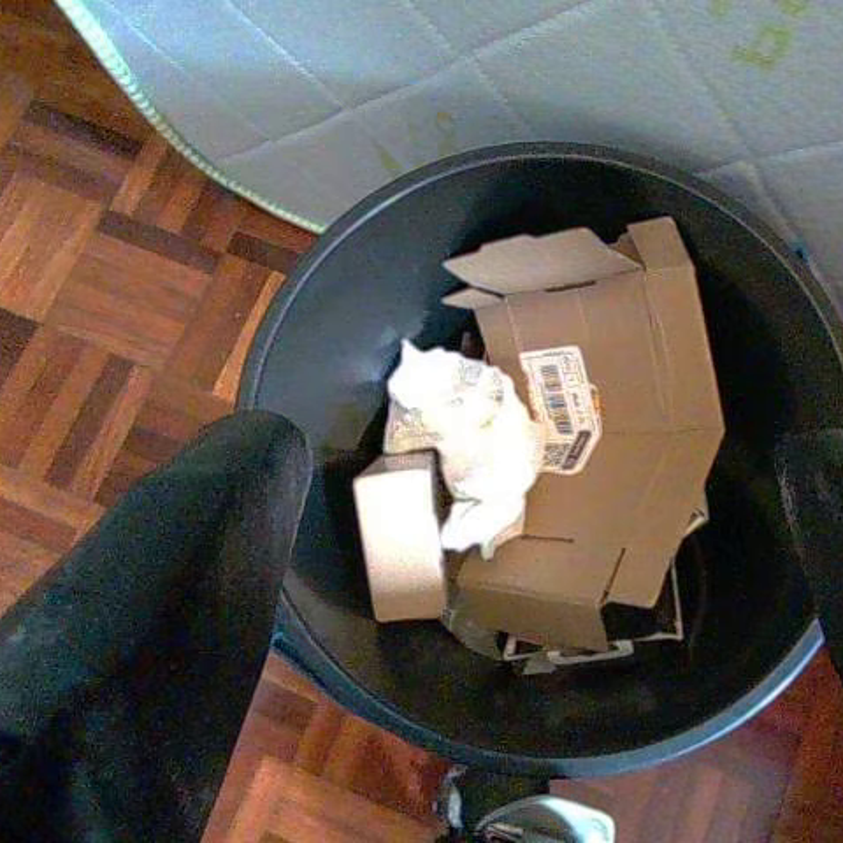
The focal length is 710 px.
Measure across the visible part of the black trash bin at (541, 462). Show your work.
True span: about 29.3 cm
Opposite edges: (476, 765), (609, 150)
Apparent span = sqrt((609 - 476)^2 + (765 - 150)^2) = 629 px
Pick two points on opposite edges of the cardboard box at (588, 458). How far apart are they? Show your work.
True span: about 22.2 cm
Opposite edges: (577, 229), (598, 650)
Apparent span = sqrt((598 - 577)^2 + (650 - 229)^2) = 422 px
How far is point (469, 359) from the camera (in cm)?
50.7
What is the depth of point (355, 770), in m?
0.560
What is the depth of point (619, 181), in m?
0.360
